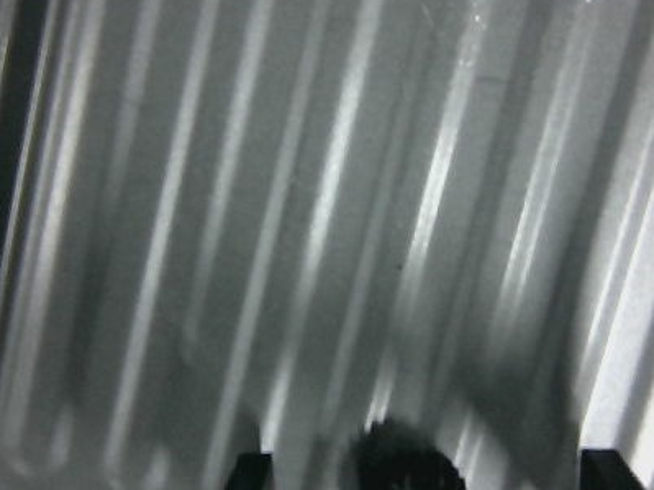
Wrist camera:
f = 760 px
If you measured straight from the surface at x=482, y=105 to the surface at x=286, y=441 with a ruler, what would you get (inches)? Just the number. 3.1
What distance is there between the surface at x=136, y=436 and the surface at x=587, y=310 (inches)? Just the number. 3.7
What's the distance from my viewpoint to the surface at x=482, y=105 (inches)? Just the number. 5.7
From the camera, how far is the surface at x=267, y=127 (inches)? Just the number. 5.8
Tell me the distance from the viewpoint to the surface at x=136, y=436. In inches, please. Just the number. 6.3
